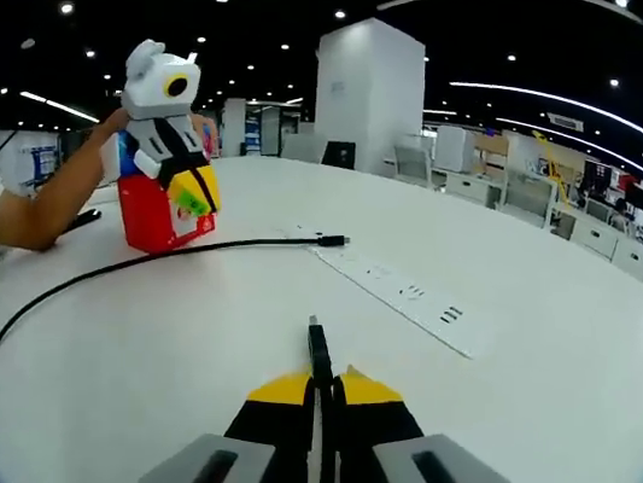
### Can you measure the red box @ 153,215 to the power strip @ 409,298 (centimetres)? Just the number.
28.1

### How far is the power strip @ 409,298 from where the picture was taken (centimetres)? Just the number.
20.9

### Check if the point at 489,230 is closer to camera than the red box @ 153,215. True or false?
false

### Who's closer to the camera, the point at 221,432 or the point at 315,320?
point at 221,432

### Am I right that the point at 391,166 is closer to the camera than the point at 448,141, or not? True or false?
false

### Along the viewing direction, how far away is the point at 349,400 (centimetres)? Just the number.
7.9

